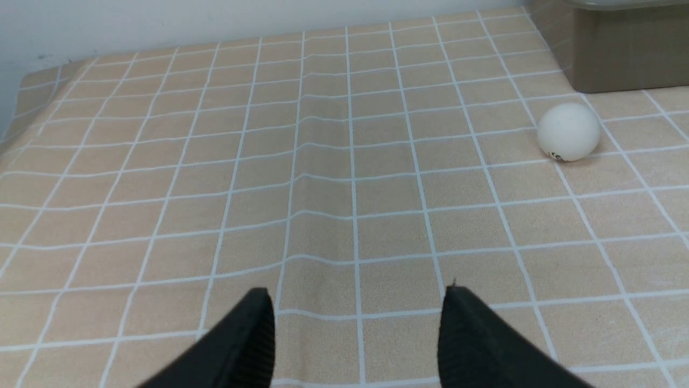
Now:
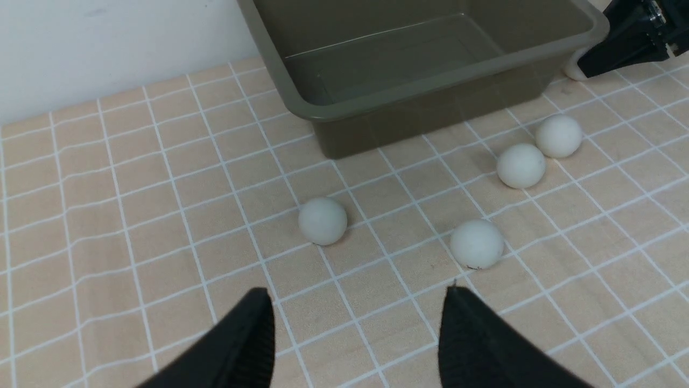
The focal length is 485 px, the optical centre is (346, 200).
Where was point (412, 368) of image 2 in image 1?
[676, 307]
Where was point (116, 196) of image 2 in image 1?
[347, 94]
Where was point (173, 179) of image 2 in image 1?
[403, 89]
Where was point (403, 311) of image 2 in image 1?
[666, 246]
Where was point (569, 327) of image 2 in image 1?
out of view
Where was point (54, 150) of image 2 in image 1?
[301, 56]
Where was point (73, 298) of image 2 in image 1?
[292, 160]
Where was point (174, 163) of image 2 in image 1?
[406, 77]
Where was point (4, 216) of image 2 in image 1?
[248, 94]
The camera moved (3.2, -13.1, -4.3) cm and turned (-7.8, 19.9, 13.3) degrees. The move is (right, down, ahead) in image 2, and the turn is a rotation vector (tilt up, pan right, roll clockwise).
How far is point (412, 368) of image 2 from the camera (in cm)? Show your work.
Match in image 1: (676, 307)
Lens distortion: small
Corrected for the turn = (676, 307) rotated by (7.8, -19.9, -13.3) degrees = (474, 180)
Disparity in y = 180 − 368 = -188 px
Pixels from centre = 180 − 200 = -20 px
Depth = (focal length × move down − pixels from centre × move ahead) / disparity = (485 × (-13.1) − (-20) × (-4.3)) / (-188) = (-6353.5 − 86) / (-188) = -6439.5 / (-188) = 34.3 cm
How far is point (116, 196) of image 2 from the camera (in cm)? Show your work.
Match in image 1: (347, 94)
Lens distortion: small
Corrected for the turn = (347, 94) rotated by (7.8, -19.9, -13.3) degrees = (132, 36)
Disparity in y = 36 − 196 = -160 px
Pixels from centre = 36 − 200 = -164 px
Depth = (focal length × move down − pixels from centre × move ahead) / disparity = (485 × (-13.1) − (-164) × (-4.3)) / (-160) = (-6353.5 − 705.2) / (-160) = -7058.7 / (-160) = 44.1 cm
